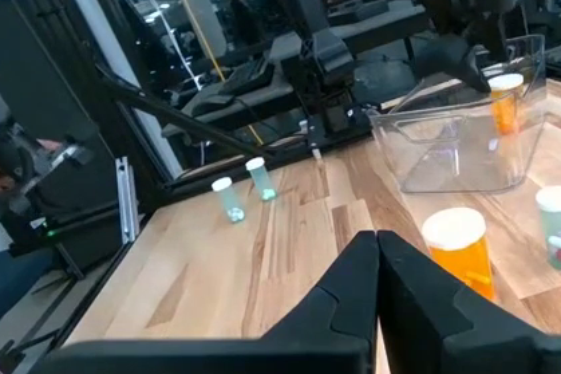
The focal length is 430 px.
Question: For a robot that picked up the pale teal bottle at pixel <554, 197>, which way would it carry it to reach the cap at pixel <454, 227>, left or right in the frame?
Answer: Left

Question: In the direction the gripper is pointing, would moving 9.8 inches take the fingertips beyond the pale teal bottle? Yes or no?
Answer: Yes

